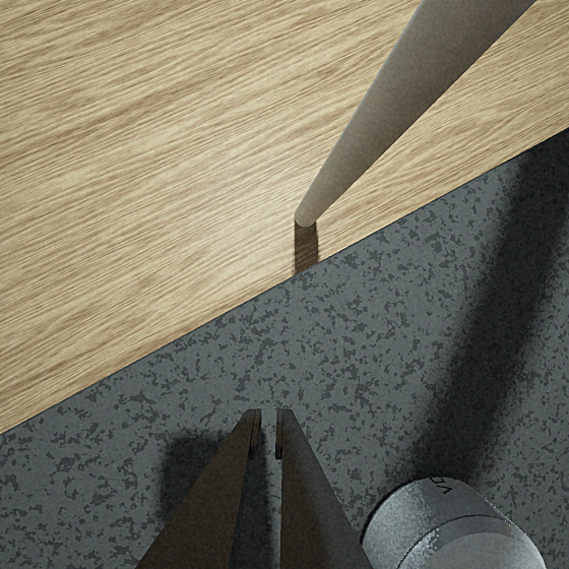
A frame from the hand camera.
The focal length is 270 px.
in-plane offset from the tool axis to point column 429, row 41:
Right: 6 in, up: 10 in.
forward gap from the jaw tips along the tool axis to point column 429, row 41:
10 in.
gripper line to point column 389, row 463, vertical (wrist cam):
Down: 3 in.
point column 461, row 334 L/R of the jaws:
Right.
